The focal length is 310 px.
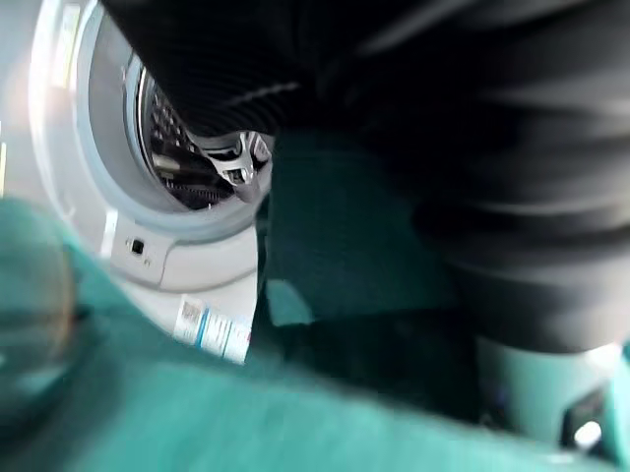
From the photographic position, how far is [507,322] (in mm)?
61

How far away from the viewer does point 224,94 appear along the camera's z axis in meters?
0.082

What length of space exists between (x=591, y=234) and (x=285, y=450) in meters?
0.070

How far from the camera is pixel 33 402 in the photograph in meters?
0.075

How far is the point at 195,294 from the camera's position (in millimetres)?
318

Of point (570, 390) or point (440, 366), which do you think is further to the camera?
point (440, 366)

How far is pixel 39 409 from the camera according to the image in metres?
0.076

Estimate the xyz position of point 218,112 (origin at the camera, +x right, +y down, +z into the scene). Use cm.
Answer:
(-3.1, -4.3, 9.2)

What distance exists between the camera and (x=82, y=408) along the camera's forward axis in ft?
0.280

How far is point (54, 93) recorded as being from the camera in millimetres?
328

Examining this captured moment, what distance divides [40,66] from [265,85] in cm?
40.1

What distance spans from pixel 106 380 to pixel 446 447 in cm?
9.4

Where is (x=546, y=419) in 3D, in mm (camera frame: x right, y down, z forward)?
(50, 37, 69)

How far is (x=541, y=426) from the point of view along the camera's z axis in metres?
0.069

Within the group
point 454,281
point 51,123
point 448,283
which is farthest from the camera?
point 51,123

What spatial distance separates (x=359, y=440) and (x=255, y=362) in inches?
1.81

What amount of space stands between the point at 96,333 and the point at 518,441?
11.5cm

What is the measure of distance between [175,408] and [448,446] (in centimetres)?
6.4

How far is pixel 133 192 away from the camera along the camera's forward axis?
37.1 cm

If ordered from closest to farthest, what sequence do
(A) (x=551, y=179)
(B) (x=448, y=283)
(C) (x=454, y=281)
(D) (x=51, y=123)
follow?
(A) (x=551, y=179) → (C) (x=454, y=281) → (B) (x=448, y=283) → (D) (x=51, y=123)

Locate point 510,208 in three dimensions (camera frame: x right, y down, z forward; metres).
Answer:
(0.031, -0.007, 0.050)

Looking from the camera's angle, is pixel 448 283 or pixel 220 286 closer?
pixel 448 283
